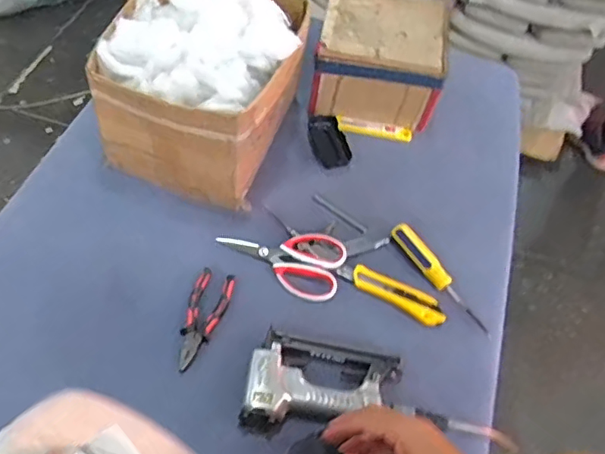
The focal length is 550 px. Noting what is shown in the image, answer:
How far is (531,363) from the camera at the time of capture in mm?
1605

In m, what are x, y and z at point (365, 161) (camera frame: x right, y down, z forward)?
(0.105, -0.113, 1.001)

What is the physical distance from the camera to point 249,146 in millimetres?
812

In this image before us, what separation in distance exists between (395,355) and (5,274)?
55.2cm

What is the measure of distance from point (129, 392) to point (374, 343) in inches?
13.20

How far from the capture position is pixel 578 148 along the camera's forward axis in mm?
2074

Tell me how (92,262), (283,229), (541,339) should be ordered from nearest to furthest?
(92,262) → (283,229) → (541,339)

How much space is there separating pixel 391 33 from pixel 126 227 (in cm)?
55.9

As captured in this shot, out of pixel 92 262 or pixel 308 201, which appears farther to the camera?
pixel 308 201

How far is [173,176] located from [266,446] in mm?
419

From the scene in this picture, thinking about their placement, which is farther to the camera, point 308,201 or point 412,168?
point 412,168

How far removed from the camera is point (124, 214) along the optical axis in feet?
2.730

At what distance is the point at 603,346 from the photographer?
1705mm

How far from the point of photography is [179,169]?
82.9 centimetres

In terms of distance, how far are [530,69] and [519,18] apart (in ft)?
0.663

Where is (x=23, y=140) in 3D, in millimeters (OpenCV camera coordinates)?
(-1010, -313, 1916)

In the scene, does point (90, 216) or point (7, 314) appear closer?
point (7, 314)

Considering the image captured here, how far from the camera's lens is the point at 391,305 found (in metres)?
0.812

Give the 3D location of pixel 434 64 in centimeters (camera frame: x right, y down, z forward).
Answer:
(20.7, -25.9, 94.1)

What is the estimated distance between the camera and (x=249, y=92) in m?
0.779

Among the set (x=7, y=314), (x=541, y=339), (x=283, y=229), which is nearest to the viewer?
(x=7, y=314)

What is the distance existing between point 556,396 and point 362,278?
1.001 meters

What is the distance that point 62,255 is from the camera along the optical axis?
775 millimetres
